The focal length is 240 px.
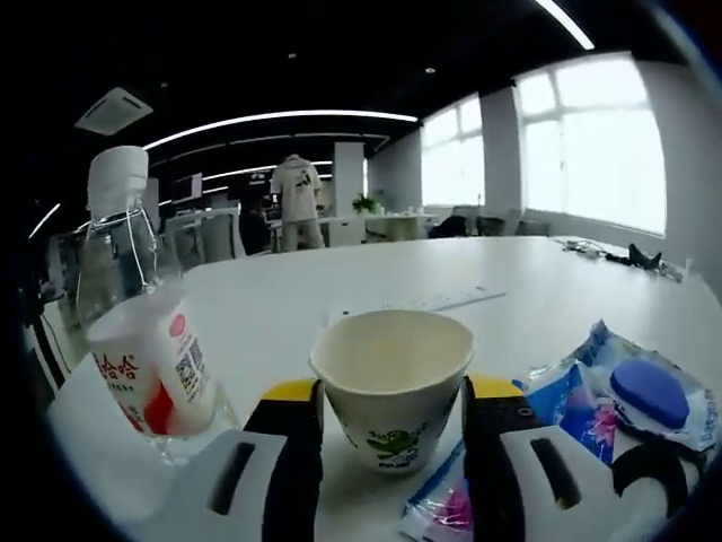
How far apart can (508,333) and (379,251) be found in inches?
21.31

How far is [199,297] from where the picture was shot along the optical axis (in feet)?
1.24

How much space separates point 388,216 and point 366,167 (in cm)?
371.5

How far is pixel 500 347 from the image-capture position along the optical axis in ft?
0.73

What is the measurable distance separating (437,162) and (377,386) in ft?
14.07

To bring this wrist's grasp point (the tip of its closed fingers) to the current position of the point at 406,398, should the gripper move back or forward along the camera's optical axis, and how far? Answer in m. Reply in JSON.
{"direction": "back", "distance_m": 0.049}

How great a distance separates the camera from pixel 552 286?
39.0 cm

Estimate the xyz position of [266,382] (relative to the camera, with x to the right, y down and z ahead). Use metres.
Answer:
(-0.105, 0.092, 0.180)

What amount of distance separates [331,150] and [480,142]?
381.3 centimetres

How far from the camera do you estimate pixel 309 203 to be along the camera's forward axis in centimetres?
229.8

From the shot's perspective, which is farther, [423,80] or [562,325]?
[423,80]

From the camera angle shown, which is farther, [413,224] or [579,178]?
[413,224]

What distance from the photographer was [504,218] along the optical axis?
2.26 metres

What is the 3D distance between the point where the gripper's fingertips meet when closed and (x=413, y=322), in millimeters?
33

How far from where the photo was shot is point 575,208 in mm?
1730

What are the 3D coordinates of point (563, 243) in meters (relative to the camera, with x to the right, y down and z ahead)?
(0.896, -0.178, 0.945)

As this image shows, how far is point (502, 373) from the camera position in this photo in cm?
18.4

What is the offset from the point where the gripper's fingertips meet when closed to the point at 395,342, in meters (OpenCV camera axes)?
(0.008, -0.016, 0.002)

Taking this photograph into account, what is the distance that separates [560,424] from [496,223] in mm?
2556

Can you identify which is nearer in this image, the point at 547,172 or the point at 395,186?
the point at 547,172

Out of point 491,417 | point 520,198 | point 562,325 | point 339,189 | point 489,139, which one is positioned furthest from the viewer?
point 339,189

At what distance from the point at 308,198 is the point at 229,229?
1.30m

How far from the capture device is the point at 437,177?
12.570ft

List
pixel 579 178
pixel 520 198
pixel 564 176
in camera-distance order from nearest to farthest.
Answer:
1. pixel 579 178
2. pixel 564 176
3. pixel 520 198

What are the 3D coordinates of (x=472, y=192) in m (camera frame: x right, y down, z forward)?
(1.274, -1.254, 3.161)

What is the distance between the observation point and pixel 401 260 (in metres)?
0.61

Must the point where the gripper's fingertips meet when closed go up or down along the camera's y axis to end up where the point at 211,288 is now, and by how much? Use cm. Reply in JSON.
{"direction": "up", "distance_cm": 2.9}
